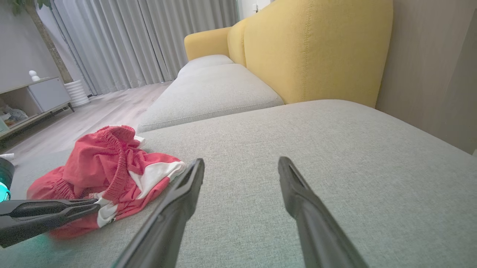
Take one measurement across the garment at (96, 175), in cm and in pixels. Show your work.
True span: about 11.0 cm
Opposite edges: (72, 150), (133, 214)
Span in pixels = sqrt((133 - 72)^2 + (214 - 150)^2) = 88 px
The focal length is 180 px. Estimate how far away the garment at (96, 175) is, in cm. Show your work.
Distance = focal length * true span / span in pixels = 180 * 11.0 / 88 = 22.5 cm
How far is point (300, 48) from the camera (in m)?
0.57
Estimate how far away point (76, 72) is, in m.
3.06
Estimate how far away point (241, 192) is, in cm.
23.2
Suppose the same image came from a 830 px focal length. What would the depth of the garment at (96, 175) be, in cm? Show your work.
Distance = focal length * true span / span in pixels = 830 * 11.0 / 88 = 103.8 cm
